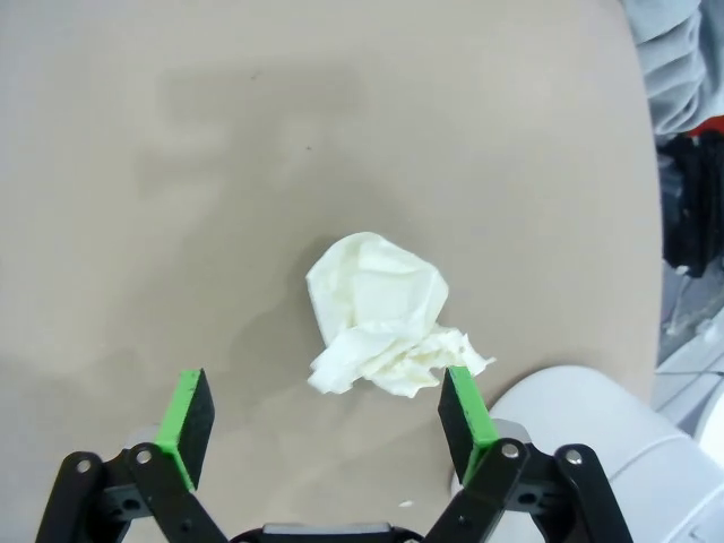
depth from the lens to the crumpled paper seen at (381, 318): 15.0cm
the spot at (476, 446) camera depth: 10.4cm
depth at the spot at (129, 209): 14.8cm
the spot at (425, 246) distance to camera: 18.9cm
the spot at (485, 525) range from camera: 7.5cm
